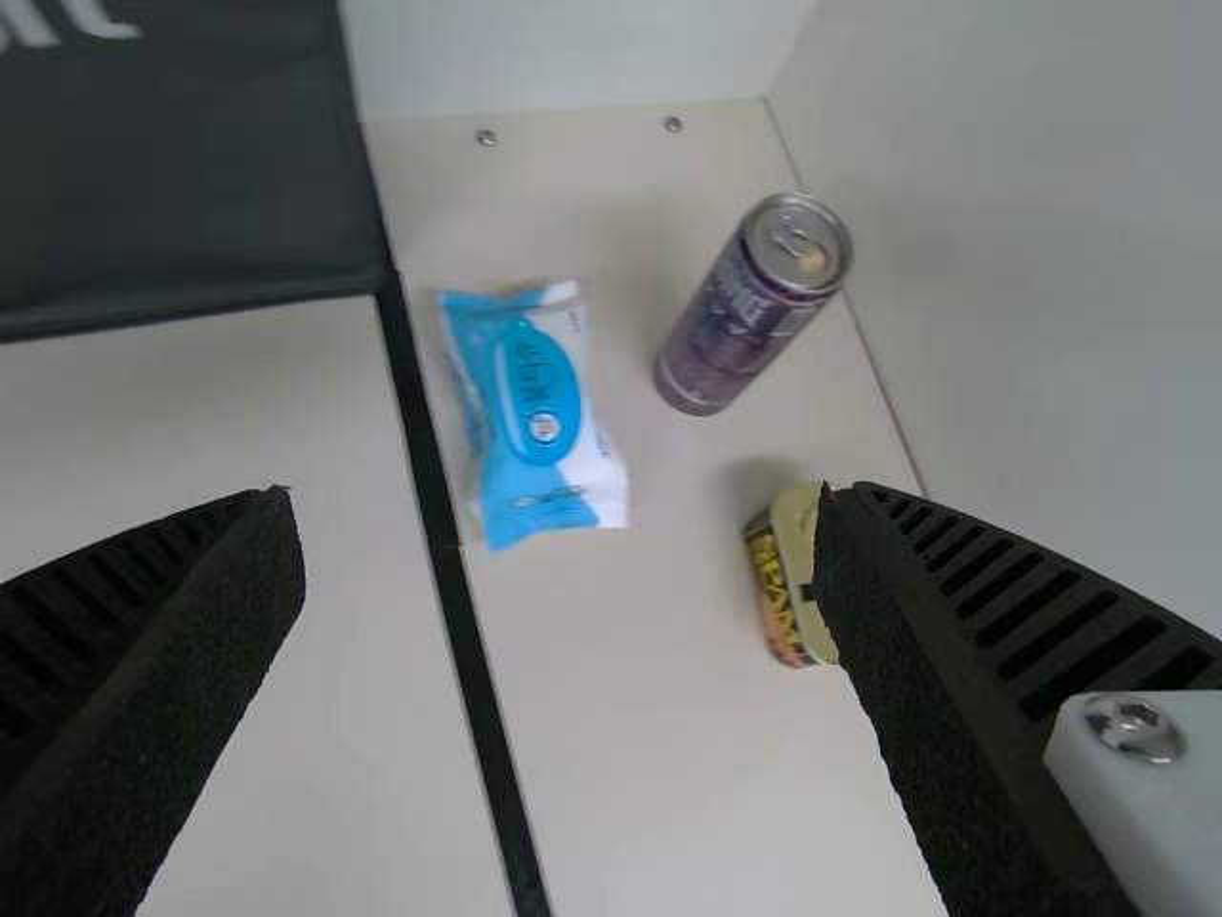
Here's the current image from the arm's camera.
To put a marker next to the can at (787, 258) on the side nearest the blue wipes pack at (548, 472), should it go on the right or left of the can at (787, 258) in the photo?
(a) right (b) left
b
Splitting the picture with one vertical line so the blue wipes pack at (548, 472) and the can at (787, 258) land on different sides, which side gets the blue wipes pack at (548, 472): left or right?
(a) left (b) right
a
